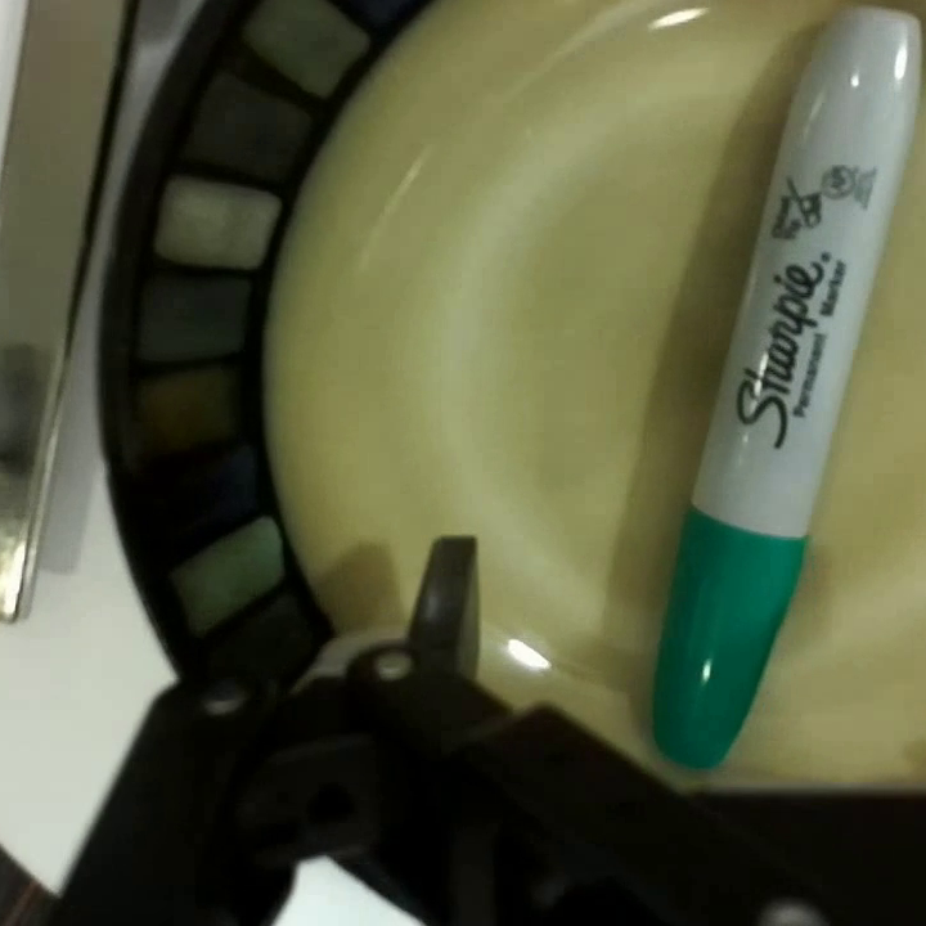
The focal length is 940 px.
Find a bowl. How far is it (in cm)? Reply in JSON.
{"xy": [193, 315], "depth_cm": 13.3}
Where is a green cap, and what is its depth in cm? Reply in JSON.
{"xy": [729, 635], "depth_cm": 17.8}
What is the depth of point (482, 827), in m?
0.09
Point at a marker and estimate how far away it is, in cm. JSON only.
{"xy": [786, 391], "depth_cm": 16.6}
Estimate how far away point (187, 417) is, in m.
0.14
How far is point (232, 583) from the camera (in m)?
0.15
